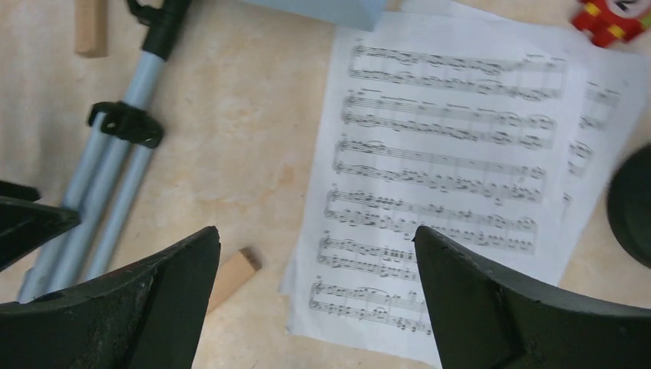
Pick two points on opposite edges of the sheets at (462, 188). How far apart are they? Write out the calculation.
Real size ≈ 23.0 cm
Endpoints: (315, 154), (588, 217)
Size in the image = √((588 − 315)² + (217 − 154)²) = 280 px
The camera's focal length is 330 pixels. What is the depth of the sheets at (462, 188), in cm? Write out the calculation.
Distance from the camera = focal length × real size ÷ size in the image = 330 × 23.0 ÷ 280 = 27.1 cm
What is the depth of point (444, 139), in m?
0.285
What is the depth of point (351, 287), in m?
0.291
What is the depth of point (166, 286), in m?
0.097
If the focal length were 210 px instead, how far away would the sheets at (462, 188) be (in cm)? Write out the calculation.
Distance from the camera = focal length × real size ÷ size in the image = 210 × 23.0 ÷ 280 = 17.2 cm
